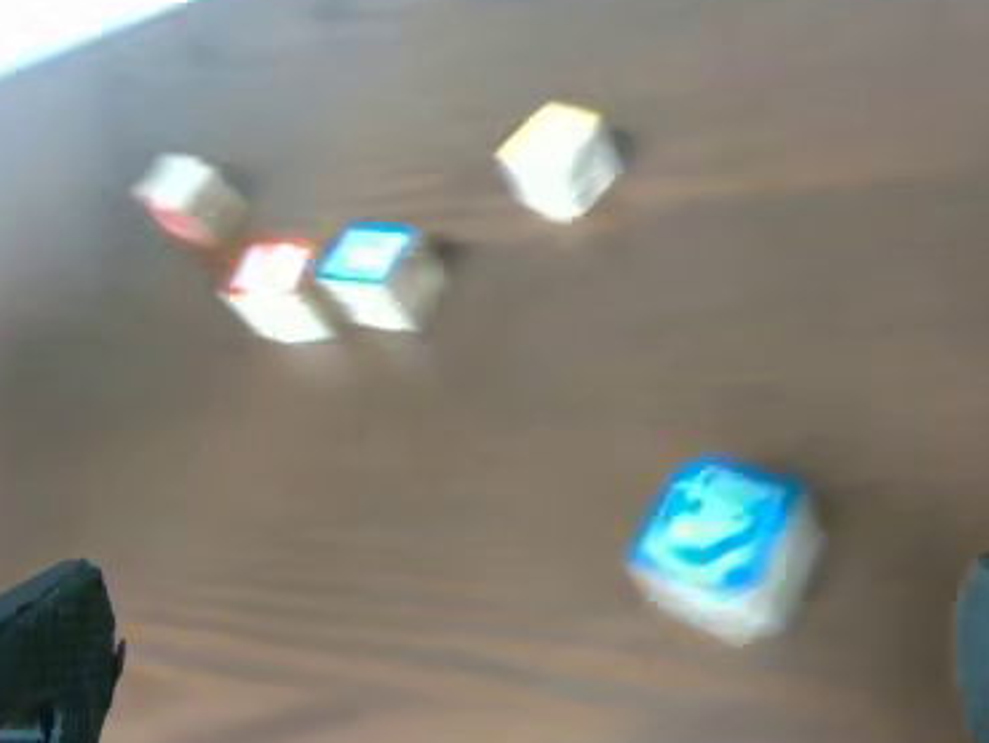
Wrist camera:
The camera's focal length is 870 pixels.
(1) To slide the pale cube located at (188, 193) away from the block located at (383, 273), which way do I push it, right or left, from the camera's view?
A) right B) left
Solution: B)
(2) If the image is cropped to the columns between its right edge and the pale cube located at (188, 193)'s center, is the block located at (383, 273)'s center inside the crop?
A) yes B) no
Solution: A)
